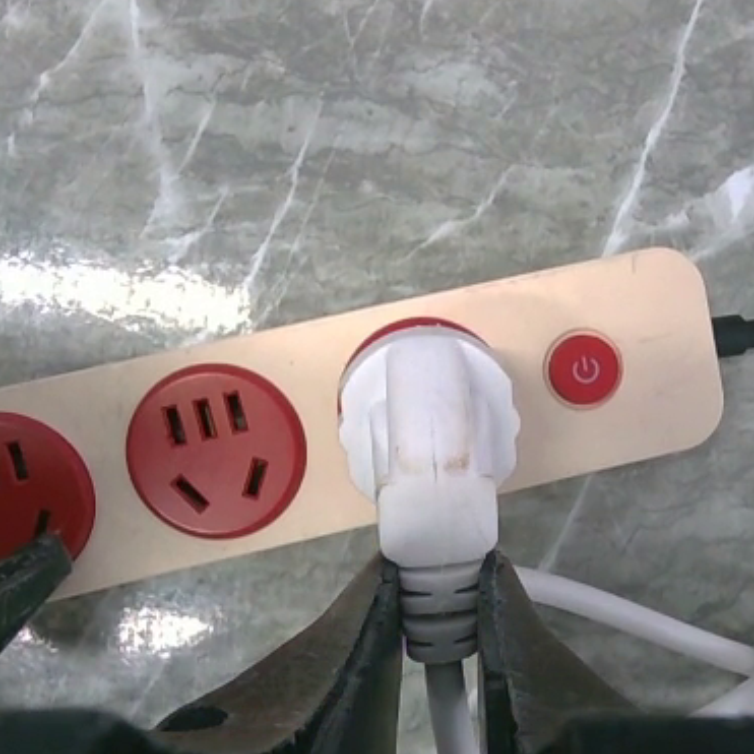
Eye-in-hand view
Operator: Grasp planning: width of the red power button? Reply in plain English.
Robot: Looks like 0.016 metres.
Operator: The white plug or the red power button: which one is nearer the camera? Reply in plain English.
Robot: The white plug is closer to the camera.
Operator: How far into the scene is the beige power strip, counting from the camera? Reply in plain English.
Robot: 0.175 metres from the camera.
